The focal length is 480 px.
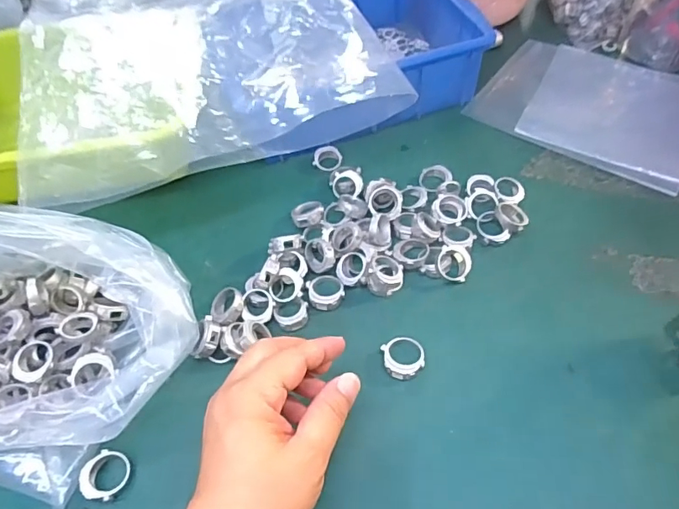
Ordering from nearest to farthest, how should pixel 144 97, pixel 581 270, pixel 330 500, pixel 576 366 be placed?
pixel 330 500 < pixel 576 366 < pixel 581 270 < pixel 144 97

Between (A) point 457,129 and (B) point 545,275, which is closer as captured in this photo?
(B) point 545,275

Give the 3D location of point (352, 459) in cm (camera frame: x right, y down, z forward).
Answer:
(0.8, 12.6, 29.5)

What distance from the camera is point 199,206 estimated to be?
432 millimetres

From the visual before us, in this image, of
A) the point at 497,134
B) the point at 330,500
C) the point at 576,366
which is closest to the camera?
the point at 330,500

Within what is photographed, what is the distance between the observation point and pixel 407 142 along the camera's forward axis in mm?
456

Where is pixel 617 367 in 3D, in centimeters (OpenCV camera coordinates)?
(18.6, 7.6, 32.3)

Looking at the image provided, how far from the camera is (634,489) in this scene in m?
0.28

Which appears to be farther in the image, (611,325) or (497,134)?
(497,134)

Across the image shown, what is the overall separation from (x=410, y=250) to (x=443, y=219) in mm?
37

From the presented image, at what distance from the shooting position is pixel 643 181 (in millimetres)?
401

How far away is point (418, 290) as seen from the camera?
36.9cm

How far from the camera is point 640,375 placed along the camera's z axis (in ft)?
1.04

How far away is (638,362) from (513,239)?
122 mm

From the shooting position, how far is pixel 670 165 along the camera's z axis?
0.41m

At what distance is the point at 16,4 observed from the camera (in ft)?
1.73

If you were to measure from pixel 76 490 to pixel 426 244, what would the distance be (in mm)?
290

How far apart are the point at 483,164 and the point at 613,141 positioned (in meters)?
0.11

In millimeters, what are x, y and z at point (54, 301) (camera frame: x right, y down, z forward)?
(-206, 34, 347)

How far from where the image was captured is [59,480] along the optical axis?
0.30m

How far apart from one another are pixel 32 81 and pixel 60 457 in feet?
1.02
